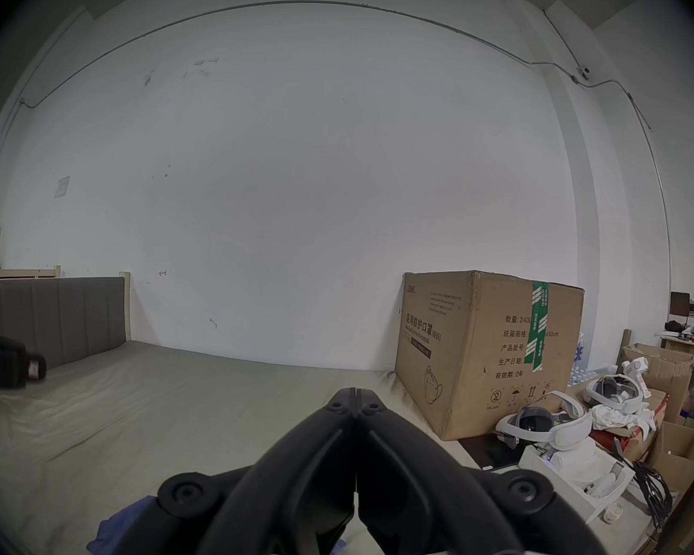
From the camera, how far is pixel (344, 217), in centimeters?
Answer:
115.2 cm.
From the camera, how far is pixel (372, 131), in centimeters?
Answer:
116.0 cm.
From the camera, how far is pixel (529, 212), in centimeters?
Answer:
122.5 cm.
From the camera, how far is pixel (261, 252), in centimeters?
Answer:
111.9 cm.
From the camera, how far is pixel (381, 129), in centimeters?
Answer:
116.4 cm.
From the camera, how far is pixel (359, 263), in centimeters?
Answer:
116.0 cm.
